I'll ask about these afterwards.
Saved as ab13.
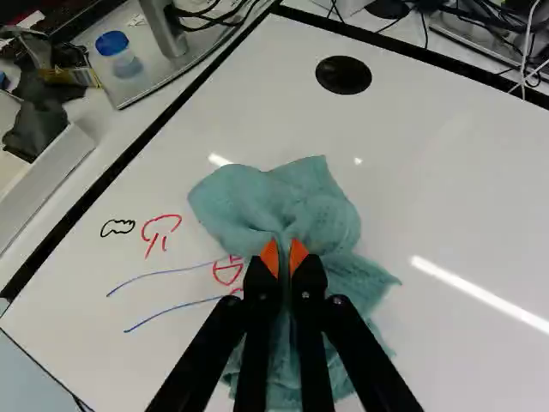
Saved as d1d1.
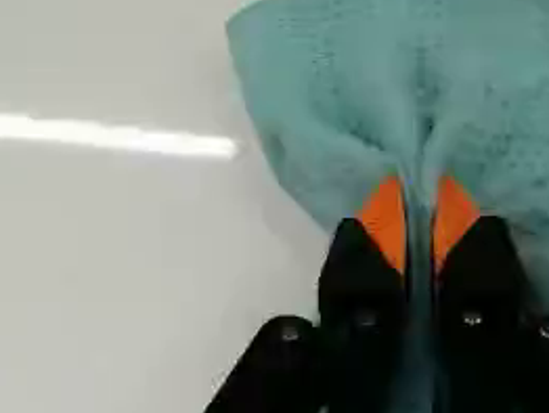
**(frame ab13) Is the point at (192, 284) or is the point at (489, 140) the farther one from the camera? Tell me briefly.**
That's the point at (489, 140).

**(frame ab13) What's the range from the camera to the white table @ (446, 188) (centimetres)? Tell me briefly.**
Its depth is about 25.4 centimetres.

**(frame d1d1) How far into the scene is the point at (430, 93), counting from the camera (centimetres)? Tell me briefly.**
Maybe 17.5 centimetres.

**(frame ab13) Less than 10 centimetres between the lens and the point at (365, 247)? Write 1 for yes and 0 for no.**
0

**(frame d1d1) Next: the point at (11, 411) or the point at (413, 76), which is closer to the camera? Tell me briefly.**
the point at (413, 76)

